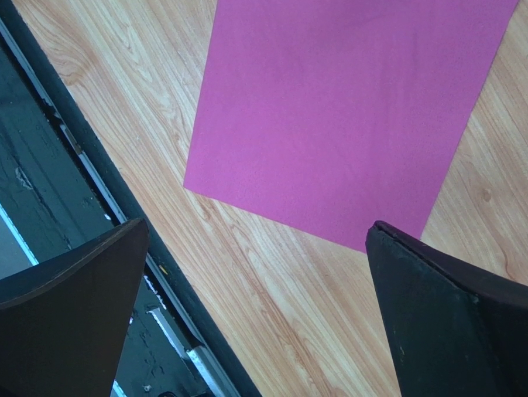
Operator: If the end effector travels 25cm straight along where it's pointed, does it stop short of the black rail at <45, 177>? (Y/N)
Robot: N
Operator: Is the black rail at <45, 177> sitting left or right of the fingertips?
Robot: Left
